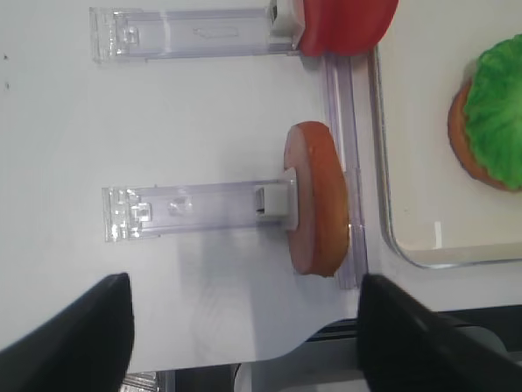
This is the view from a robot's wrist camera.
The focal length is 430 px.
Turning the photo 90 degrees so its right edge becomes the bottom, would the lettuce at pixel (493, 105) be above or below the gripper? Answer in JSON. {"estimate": "below"}
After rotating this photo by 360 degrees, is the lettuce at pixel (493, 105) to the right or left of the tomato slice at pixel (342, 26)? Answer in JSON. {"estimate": "right"}
